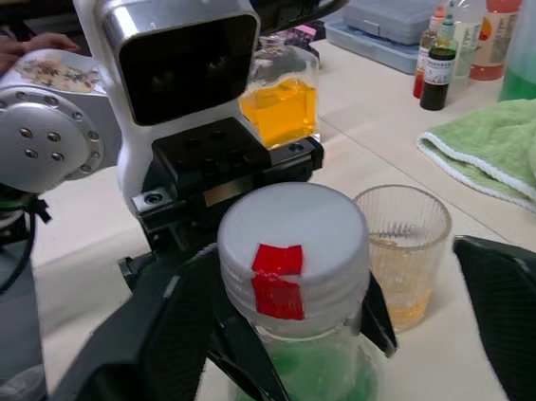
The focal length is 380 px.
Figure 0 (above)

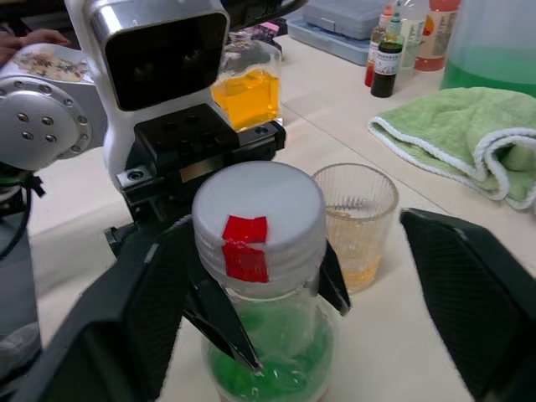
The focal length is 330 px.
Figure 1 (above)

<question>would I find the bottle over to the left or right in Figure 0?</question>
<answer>Right</answer>
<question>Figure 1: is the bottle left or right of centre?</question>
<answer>Right</answer>
